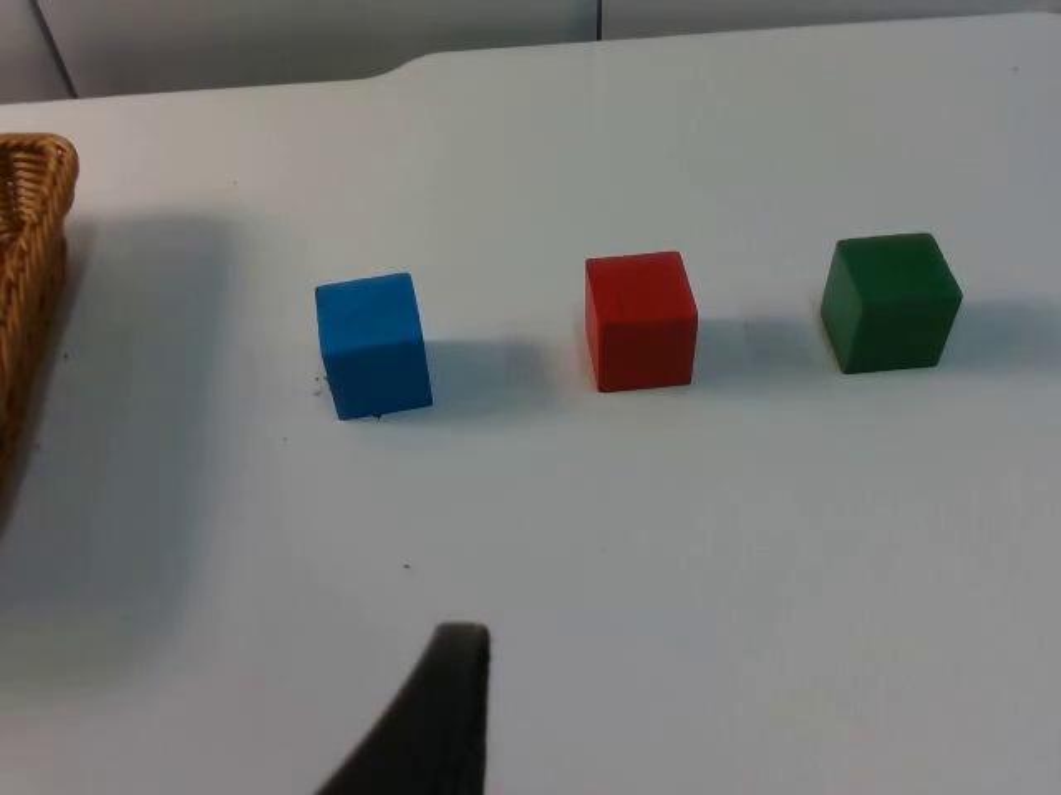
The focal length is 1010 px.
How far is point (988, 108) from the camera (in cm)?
68.5
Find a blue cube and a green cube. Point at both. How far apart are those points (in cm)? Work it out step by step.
Blue cube: pixel (373, 345), depth ≈ 48.5 cm
Green cube: pixel (892, 302), depth ≈ 48.4 cm
Difference in the image plane ≈ 24.8 cm
Depth difference = 48.5 − 48.4 = 0.1 cm
Straight-line distance = √(difference in the image plane² + depth difference²) = √(24.8² + 0.1²) = 24.8 cm
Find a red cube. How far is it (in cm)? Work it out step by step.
Pixel: (640, 318)
Edges: (635, 256), (647, 388)
Size in pixels = √((647 − 635)² + (388 − 256)²) = 133 px
Physical size ≈ 6.8 cm
Depth = focal length × physical size ÷ size in pixels = 1010 × 6.8 ÷ 133 = 51.6 cm
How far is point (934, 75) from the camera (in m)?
0.716
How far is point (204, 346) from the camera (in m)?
0.565
